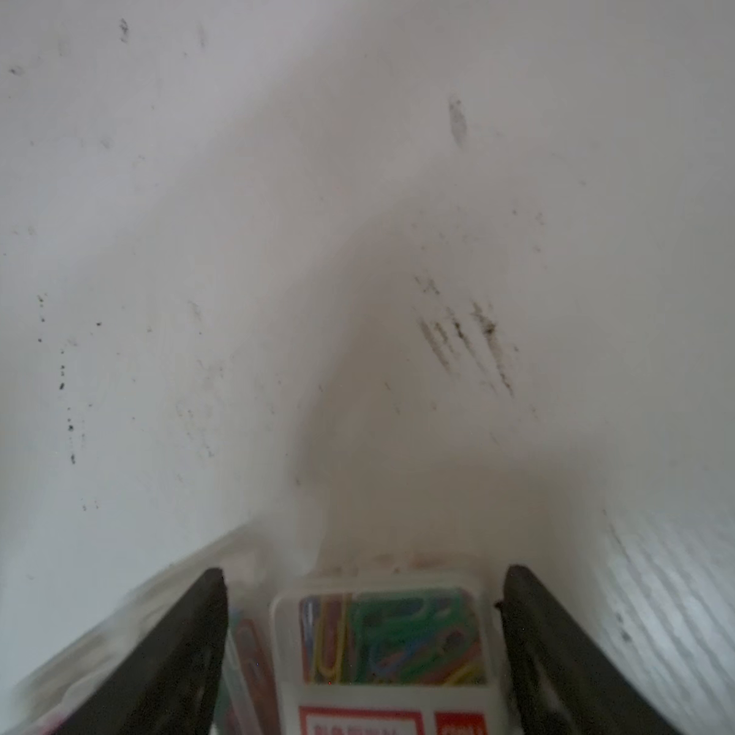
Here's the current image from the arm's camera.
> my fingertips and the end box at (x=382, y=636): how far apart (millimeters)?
My estimate: 12 millimeters.
